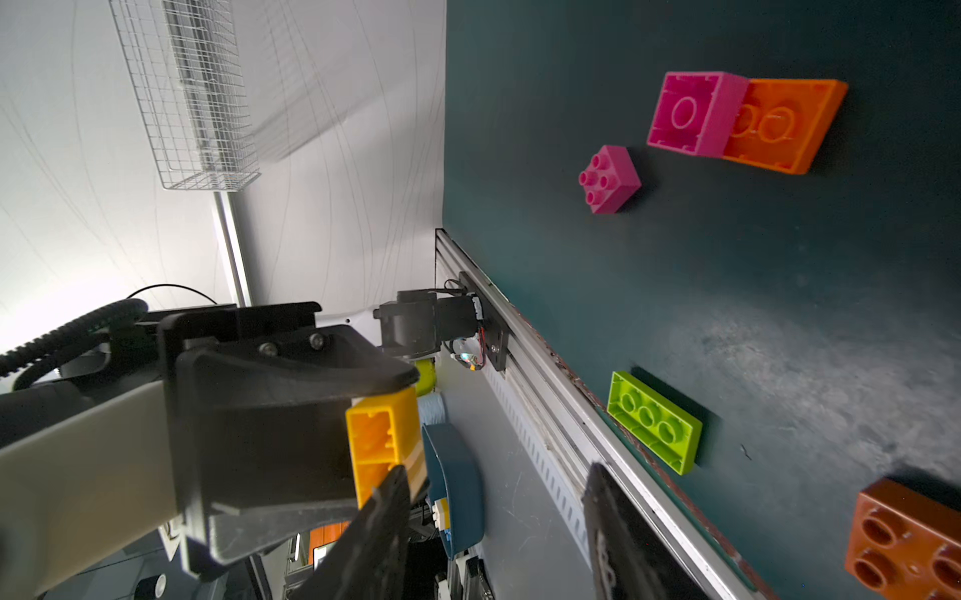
<question>If the arm is centered on the magenta brick @ (698, 105) and needs to be centered on the yellow lego brick @ (382, 419), does it move right or left in the camera view? Answer in JSON.</question>
<answer>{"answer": "left"}</answer>
<question>If I drag the orange oblong brick @ (789, 109) straight away from the yellow lego brick @ (382, 419), which way does it move in the image, left or right? Answer in JSON.</question>
<answer>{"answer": "right"}</answer>
<question>Is it true that the magenta brick @ (698, 105) is closer to the camera than the yellow lego brick @ (382, 419)? Answer in JSON.</question>
<answer>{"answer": "no"}</answer>
<question>If y grows downward from the top of the photo, does the orange oblong brick @ (789, 109) have a bigger y than the yellow lego brick @ (382, 419)? Answer in JSON.</question>
<answer>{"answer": "no"}</answer>
<question>Which vertical rule-of-thirds line is the magenta brick @ (698, 105) farther from: left or right? Answer in JSON.</question>
<answer>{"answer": "left"}</answer>
